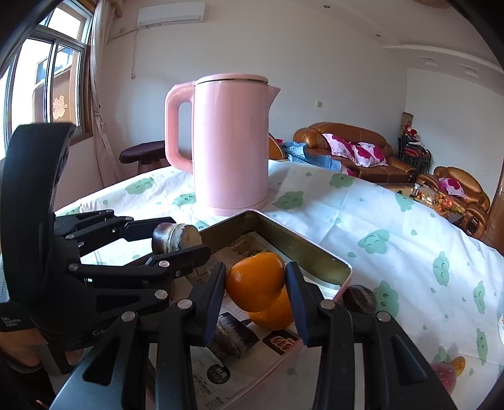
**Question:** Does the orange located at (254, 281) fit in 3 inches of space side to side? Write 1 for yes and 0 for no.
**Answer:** 1

